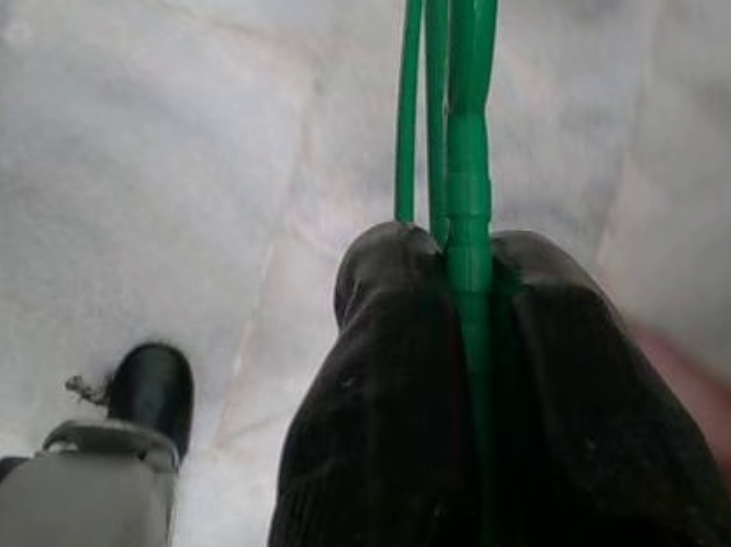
Measured from the camera, the closer of point x=222, y=14 and point x=723, y=222 is point x=222, y=14.
The photo places point x=556, y=313 at a depth of 7.0 cm.
From where the picture was taken, point x=665, y=58 is about 73.7 cm away.
Depth-wise, of point x=653, y=224 and point x=83, y=318, the nearer is point x=83, y=318.
